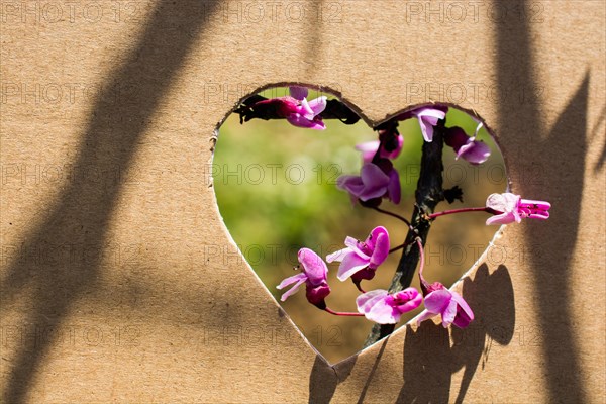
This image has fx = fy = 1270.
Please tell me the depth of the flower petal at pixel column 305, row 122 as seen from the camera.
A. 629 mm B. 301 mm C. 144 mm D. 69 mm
B.

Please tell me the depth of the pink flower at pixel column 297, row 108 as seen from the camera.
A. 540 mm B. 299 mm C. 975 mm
B.

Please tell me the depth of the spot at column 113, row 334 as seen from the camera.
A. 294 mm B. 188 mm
A.

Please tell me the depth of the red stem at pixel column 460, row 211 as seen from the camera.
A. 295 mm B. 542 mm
A.

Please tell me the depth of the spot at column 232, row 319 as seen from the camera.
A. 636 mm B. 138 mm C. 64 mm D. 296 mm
D.

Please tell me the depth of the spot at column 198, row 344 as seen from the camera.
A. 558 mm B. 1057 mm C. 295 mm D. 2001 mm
C.

